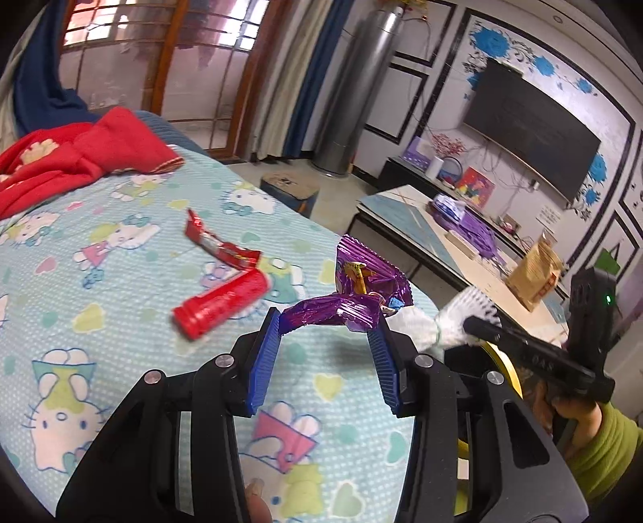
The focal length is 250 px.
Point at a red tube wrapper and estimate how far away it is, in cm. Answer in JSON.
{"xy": [208, 309], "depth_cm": 18.9}
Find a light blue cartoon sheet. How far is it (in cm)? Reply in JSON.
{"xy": [135, 256], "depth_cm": 21.9}
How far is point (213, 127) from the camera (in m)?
1.704
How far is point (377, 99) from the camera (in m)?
2.065
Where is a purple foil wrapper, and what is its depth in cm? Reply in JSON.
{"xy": [358, 311], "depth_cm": 11.4}
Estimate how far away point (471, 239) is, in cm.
97.8
